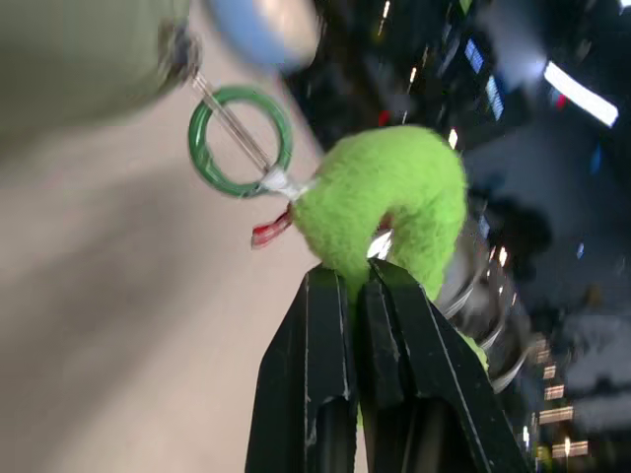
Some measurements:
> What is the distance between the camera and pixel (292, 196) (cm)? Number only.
8.8
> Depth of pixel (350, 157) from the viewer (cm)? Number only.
9.3
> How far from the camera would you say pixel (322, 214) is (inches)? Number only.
3.4
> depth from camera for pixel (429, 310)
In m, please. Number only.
0.071
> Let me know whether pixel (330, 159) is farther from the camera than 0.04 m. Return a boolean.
True
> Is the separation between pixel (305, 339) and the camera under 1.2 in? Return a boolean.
False
